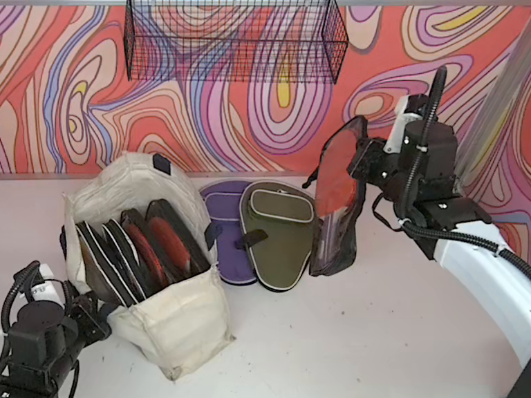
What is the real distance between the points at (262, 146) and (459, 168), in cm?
48.5
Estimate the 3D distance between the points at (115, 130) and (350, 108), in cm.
53.5
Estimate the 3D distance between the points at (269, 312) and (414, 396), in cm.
29.6
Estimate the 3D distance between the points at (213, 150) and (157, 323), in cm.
57.2
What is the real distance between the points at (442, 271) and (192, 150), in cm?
61.0
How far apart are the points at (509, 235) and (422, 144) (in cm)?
60.2
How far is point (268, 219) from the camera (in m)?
1.091
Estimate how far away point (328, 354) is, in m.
0.924
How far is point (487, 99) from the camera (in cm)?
110.3
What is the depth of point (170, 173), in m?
0.895
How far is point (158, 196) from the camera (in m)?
0.984
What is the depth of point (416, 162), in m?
0.632
